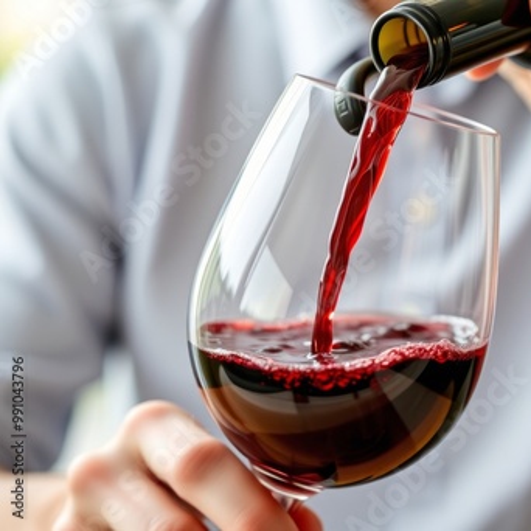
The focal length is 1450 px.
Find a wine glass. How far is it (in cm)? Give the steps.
Location: (374, 300)
Edge pixels: (284, 505), (399, 111)
Size in pixels = sqrt((399 - 284)^2 + (505 - 111)^2) = 410 px
True size ≈ 12.5 cm
Depth = focal length * true size / size in pixels = 1450 * 12.5 / 410 = 44.2 cm
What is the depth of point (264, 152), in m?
0.436
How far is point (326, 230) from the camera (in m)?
0.431
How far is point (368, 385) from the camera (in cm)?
43.1
